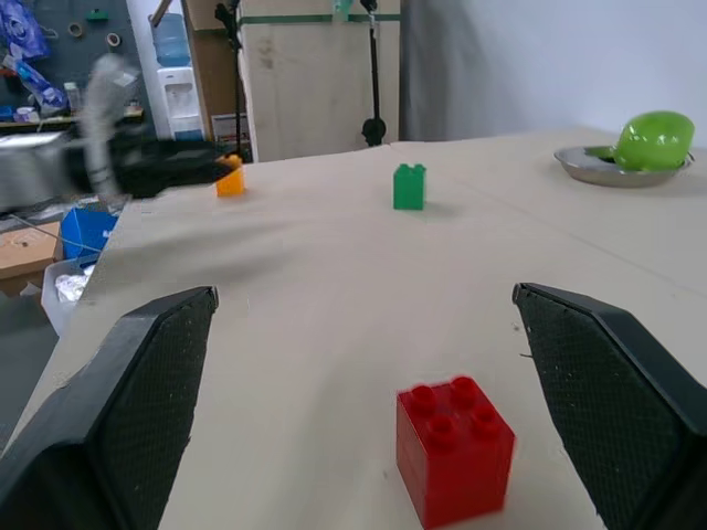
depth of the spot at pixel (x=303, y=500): 16.7 cm
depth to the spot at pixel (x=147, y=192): 36.3 cm
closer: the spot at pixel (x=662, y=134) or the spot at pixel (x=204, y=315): the spot at pixel (x=204, y=315)
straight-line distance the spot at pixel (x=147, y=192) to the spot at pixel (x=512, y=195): 37.1 cm
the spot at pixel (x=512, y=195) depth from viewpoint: 48.3 cm
